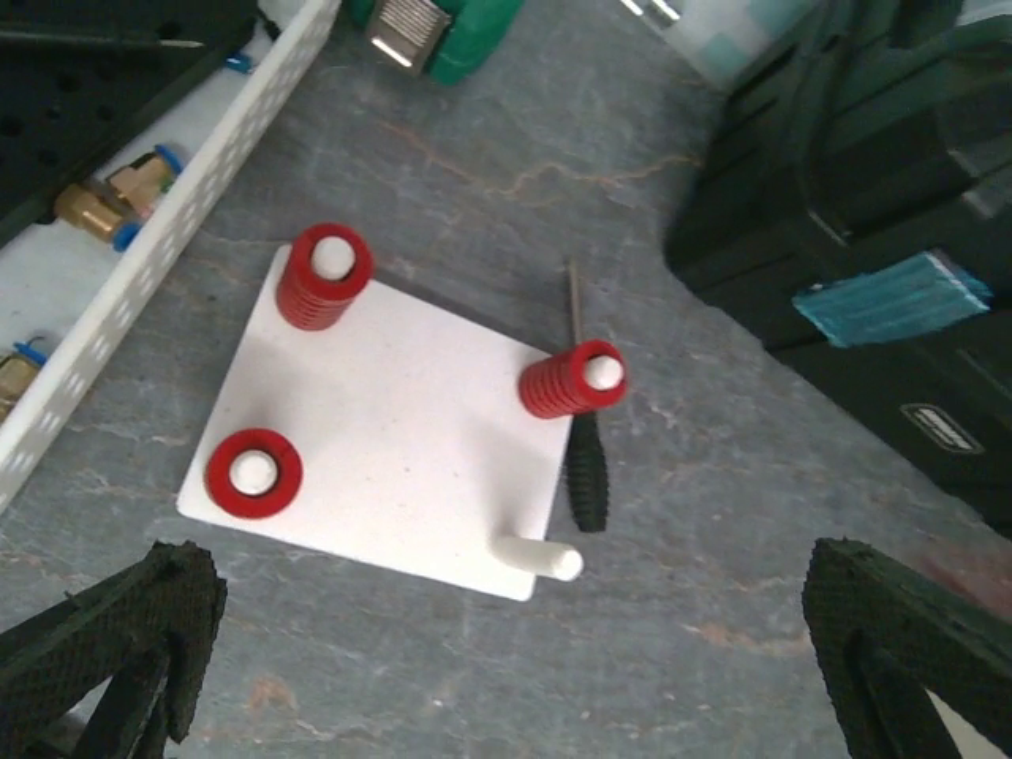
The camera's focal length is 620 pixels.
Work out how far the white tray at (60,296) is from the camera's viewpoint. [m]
From where the picture was taken, the white tray at (60,296) is about 0.245 metres away.
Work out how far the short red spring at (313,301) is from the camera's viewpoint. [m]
From where the picture was taken, the short red spring at (313,301) is about 0.234 metres away.
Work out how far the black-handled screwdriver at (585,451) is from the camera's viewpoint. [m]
From where the picture was taken, the black-handled screwdriver at (585,451) is about 0.325 metres away.
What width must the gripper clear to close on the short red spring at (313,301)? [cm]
Edge to edge, the short red spring at (313,301) spans 2.8 centimetres.
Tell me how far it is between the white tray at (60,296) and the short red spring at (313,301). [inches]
Between the white tray at (60,296) and the short red spring at (313,301), the distance is 4.2 inches.
